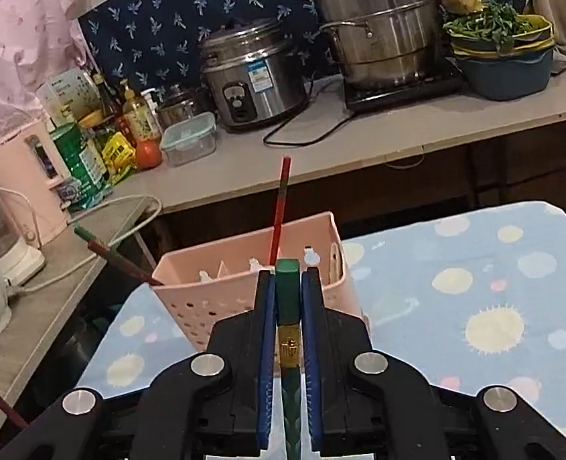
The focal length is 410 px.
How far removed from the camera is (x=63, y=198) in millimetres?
933

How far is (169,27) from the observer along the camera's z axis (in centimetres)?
118.5

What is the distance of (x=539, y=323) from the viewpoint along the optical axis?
35.2 cm

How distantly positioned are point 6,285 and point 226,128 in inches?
28.93

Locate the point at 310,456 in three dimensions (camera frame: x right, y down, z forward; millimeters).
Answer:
(24, 206, 335)

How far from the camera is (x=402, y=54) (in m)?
0.81

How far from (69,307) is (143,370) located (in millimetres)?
177

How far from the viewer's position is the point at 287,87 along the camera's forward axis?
3.317ft

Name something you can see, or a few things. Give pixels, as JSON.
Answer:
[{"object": "green chopstick", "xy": [291, 402]}]

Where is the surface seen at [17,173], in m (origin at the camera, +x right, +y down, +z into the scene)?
(-0.557, -0.104, 0.738)

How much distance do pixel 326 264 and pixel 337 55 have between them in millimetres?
635

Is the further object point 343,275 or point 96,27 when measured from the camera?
point 96,27

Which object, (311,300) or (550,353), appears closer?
(311,300)

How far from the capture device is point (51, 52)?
43.05 inches

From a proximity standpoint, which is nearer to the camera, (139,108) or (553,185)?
(553,185)

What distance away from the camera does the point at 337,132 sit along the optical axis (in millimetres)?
856

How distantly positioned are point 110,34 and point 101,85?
223 millimetres

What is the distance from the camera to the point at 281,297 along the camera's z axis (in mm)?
114
